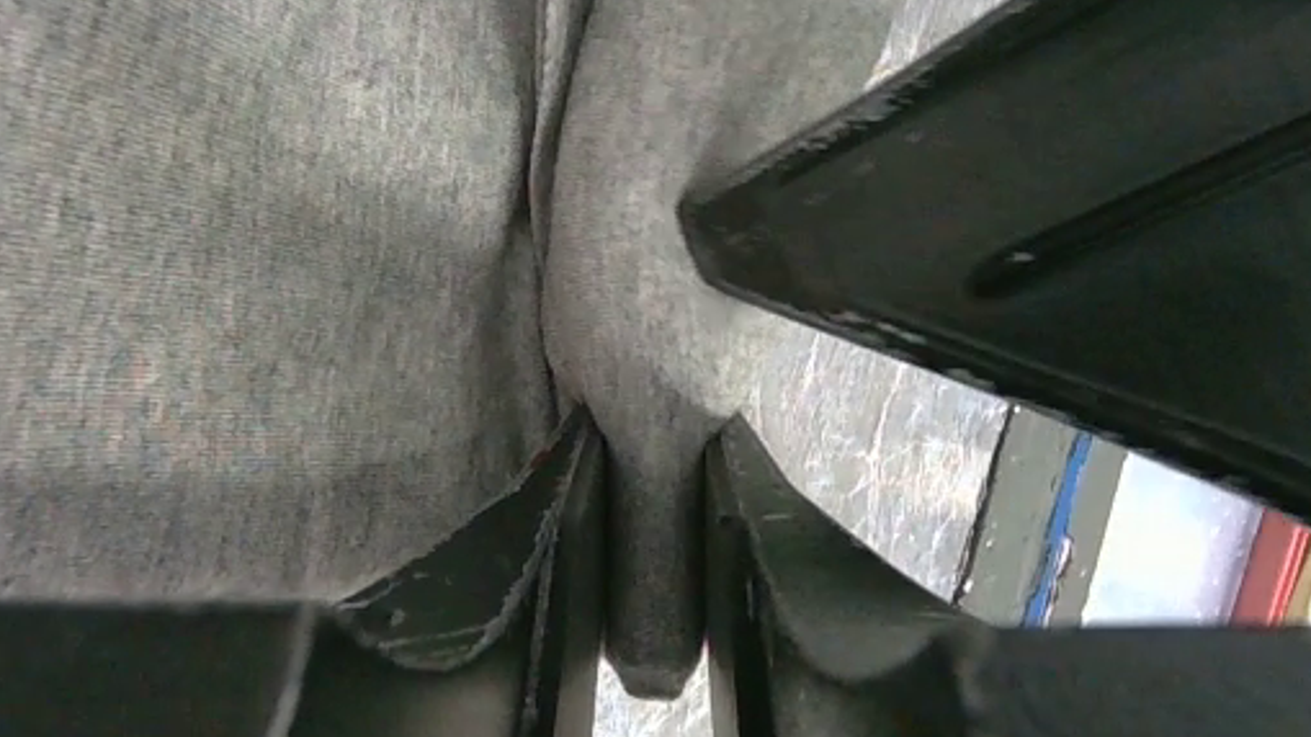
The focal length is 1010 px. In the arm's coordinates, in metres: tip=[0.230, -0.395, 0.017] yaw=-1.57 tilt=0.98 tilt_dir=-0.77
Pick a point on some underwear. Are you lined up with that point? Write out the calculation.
Underwear: pixel (258, 184)
Going straight down, the gripper lands at: (600, 400)
Offset right in the image ≈ -0.052 m
Offset up in the image ≈ 0.039 m
Image right, in the arm's axes = (cos(yaw), sin(yaw)) = (cos(-1.57), sin(-1.57)) = (0.001, -1.000)
Image up, in the arm's axes = (-sin(yaw), cos(yaw)) = (1.000, 0.001)
Move = offset right × image right + offset up × image up = -0.052 × (0.001, -1.000) + 0.039 × (1.000, 0.001) = (0.039, 0.052) m
Target = tip + move = (0.230, -0.395) + (0.039, 0.052) = (0.269, -0.343) m
Distance to move = √(0.039² + 0.052²) = 0.065 m
Lined up (within 0.02 m)? 0.065 ≥ 0.02, so no
